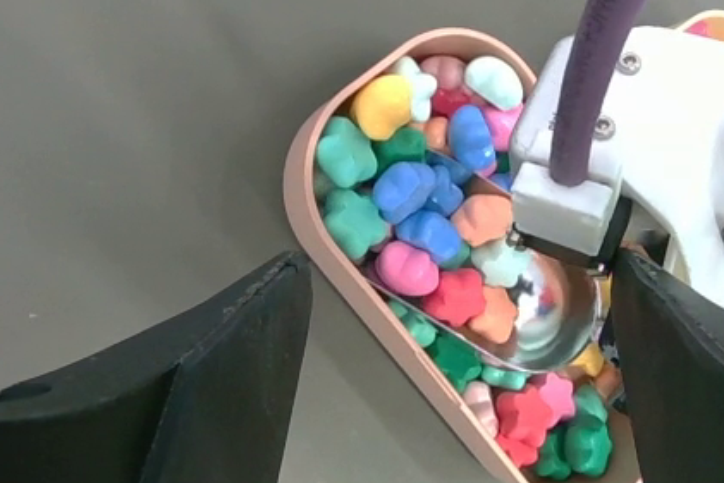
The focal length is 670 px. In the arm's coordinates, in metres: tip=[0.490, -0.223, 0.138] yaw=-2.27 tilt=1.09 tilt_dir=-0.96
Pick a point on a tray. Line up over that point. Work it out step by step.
Tray: at (301, 169)
Going straight down, the gripper lands at: (352, 271)
Gap right in the picture ≈ -0.016 m
Gap up in the picture ≈ 0.033 m
Picture right, in the arm's axes = (cos(yaw), sin(yaw)) = (cos(-2.27), sin(-2.27)) = (-0.644, -0.765)
Picture up, in the arm's axes = (-sin(yaw), cos(yaw)) = (0.765, -0.644)
Move = gap right × picture right + gap up × picture up = -0.016 × (-0.644, -0.765) + 0.033 × (0.765, -0.644) = (0.036, -0.009) m
Goal = tip + move = (0.490, -0.223) + (0.036, -0.009) = (0.526, -0.232) m
Distance to move = √(0.036² + (-0.009)²) = 0.037 m
Lined up to begin with (within 0.02 m)? 0.037 ≥ 0.02, so no
